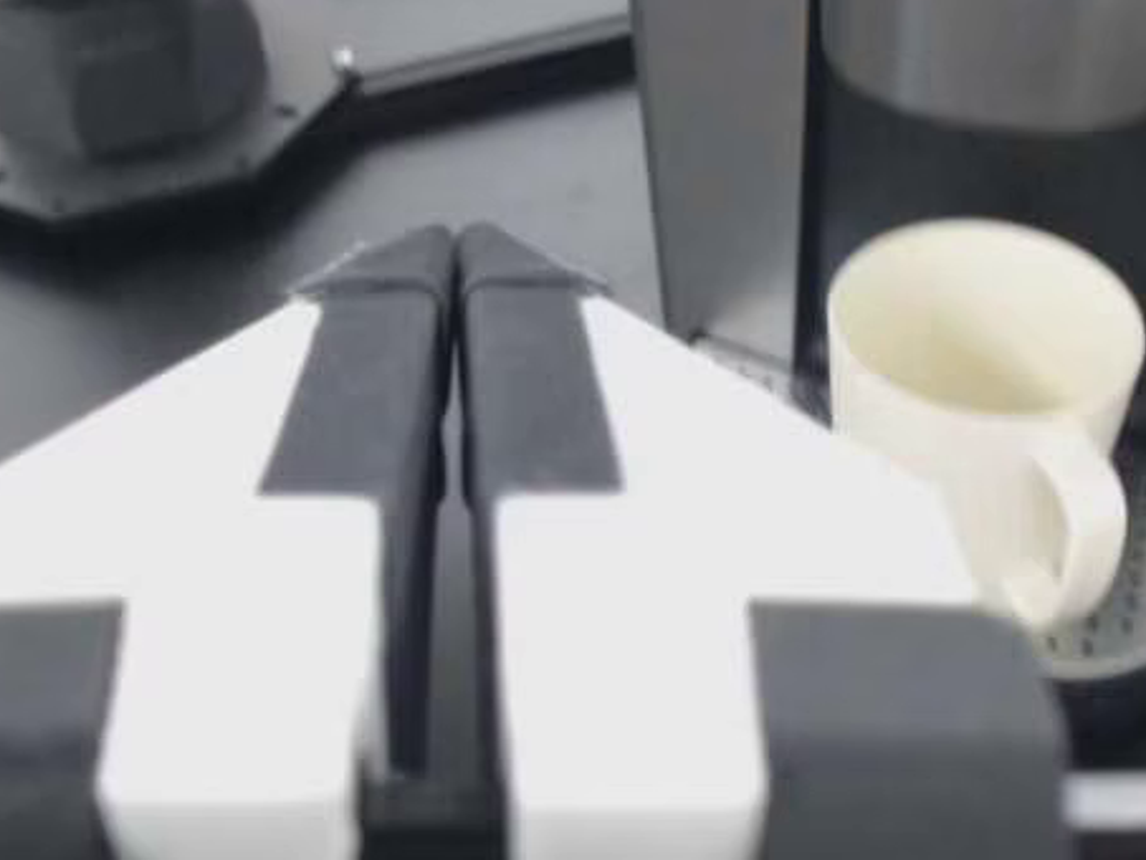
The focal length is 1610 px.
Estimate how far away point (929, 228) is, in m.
0.453
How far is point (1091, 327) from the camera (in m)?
0.435
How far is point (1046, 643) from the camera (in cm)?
44.8
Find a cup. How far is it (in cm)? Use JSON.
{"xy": [987, 342], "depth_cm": 46.4}
